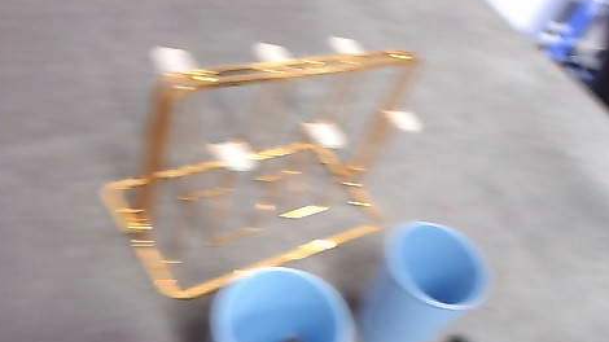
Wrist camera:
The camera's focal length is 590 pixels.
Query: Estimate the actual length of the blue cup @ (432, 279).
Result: 12.1 cm
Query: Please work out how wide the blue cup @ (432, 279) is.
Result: 7.6 cm
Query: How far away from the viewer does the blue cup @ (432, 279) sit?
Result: 50.6 cm
